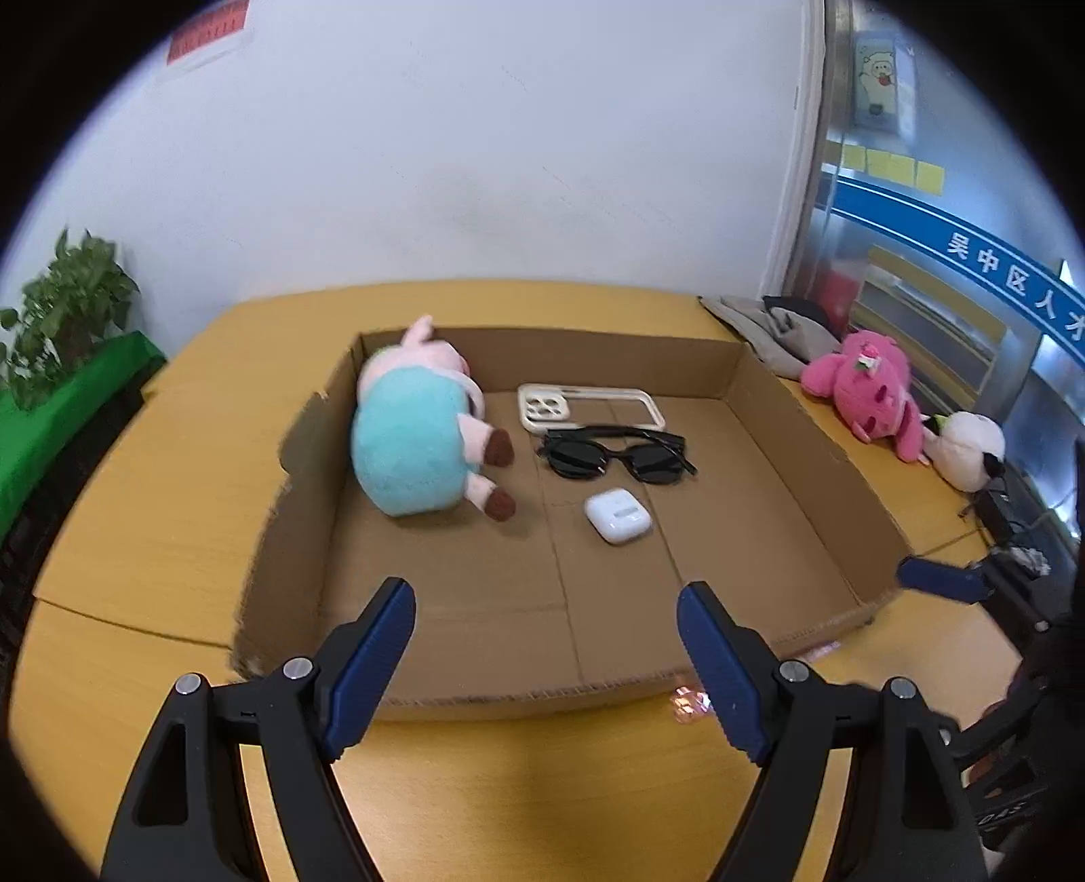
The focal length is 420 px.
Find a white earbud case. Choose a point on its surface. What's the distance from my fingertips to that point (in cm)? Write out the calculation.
Where the fingertips would meet: at (542, 575), depth ~ 13.1 cm
White earbud case: at (617, 515), depth ~ 30.6 cm
Forward = object depth - fingertip depth = 30.6 - 13.1 = 17.5 cm
Right of the fingertips ~ 5.5 cm
Down from the fingertips ~ 0.2 cm
Distance = sqrt(forward**2 + right**2 + down**2) = sqrt(17.5**2 + 5.5**2 + 0.2**2) = 18.3 cm
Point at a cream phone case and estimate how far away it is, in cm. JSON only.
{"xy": [582, 407], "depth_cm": 44.1}
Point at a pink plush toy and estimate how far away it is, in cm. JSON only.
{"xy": [869, 386], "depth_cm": 45.1}
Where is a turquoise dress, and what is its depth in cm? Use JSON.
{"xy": [416, 442], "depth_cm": 26.4}
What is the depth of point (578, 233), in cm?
80.3
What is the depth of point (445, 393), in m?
0.28
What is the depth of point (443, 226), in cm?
73.0
